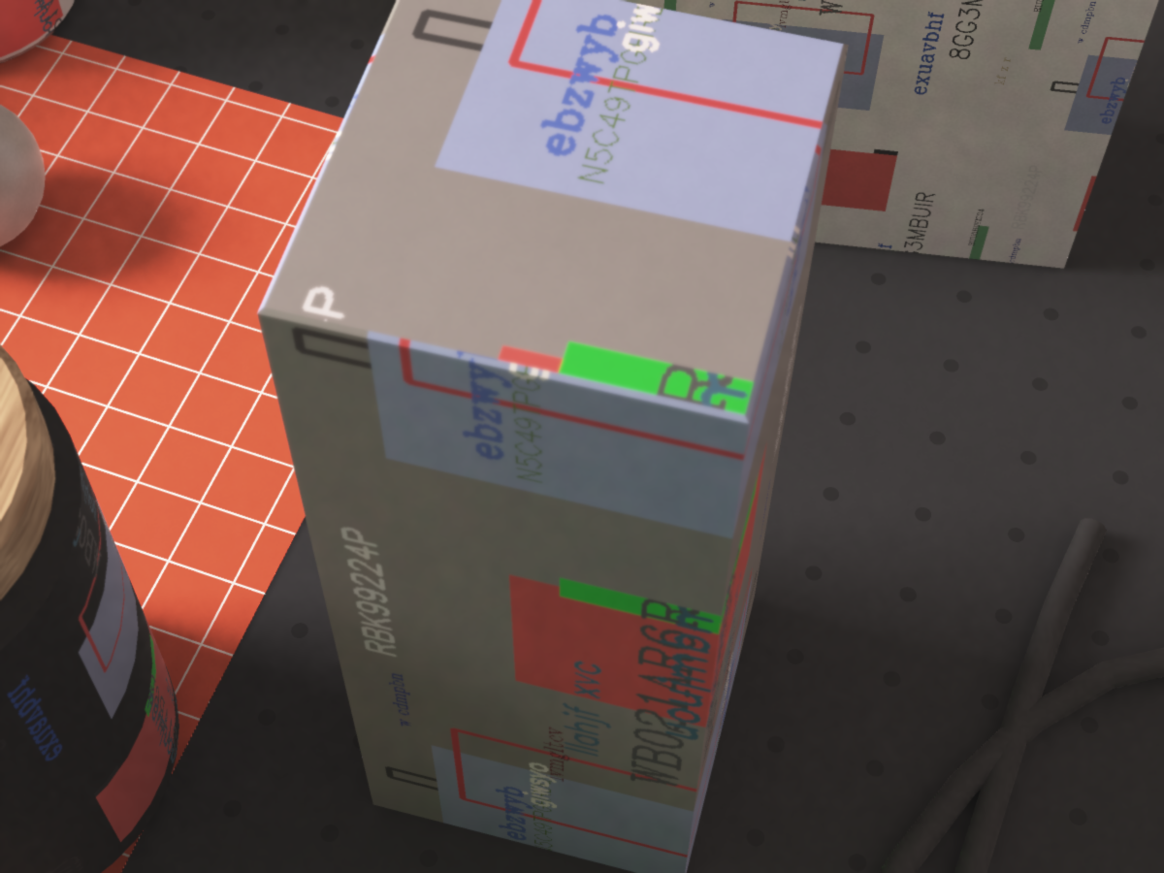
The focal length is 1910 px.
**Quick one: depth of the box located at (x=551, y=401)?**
Around 27.5 centimetres

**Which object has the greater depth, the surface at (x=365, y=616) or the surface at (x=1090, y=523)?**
The surface at (x=1090, y=523)

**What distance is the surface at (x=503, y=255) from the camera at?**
Around 28.1 centimetres

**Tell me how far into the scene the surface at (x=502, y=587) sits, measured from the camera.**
Around 32.8 centimetres

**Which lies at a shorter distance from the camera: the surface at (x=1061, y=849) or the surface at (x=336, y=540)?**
The surface at (x=336, y=540)

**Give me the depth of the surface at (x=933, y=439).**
Around 49.1 centimetres

